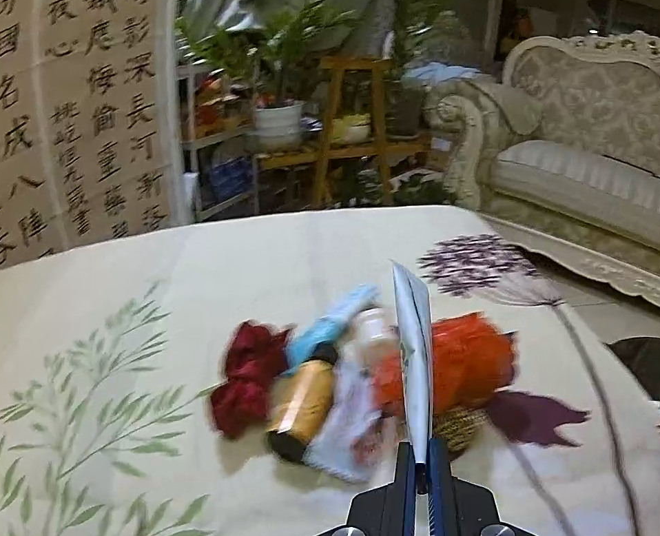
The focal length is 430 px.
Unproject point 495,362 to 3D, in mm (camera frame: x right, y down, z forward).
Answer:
(83, 46, 196)

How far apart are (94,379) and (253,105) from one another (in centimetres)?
113.8

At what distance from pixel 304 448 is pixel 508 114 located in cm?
167.2

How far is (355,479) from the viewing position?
0.176 metres

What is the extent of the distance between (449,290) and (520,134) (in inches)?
63.62

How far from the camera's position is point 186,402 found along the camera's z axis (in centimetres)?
22.7

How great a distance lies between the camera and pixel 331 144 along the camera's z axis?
49.45 inches

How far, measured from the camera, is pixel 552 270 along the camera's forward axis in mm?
1557

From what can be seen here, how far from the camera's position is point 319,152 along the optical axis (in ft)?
4.017

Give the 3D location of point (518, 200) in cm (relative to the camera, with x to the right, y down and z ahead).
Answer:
(70.5, -28.0, 150.1)

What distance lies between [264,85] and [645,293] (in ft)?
5.003

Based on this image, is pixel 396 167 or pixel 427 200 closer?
pixel 427 200

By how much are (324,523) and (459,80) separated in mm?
1668

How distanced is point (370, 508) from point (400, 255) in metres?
0.295

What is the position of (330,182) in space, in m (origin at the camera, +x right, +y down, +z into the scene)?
(-0.006, -0.280, 1.381)

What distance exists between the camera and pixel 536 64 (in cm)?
184.1

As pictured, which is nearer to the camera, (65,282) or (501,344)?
(501,344)

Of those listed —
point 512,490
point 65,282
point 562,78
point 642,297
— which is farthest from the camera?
point 562,78

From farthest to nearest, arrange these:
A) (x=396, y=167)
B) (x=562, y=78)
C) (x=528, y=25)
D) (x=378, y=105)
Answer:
1. (x=528, y=25)
2. (x=396, y=167)
3. (x=562, y=78)
4. (x=378, y=105)

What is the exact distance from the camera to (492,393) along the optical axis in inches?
8.39

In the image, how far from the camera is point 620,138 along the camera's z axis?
1611 mm

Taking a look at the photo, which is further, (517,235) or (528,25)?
(528,25)

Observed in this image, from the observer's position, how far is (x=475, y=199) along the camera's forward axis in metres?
1.607
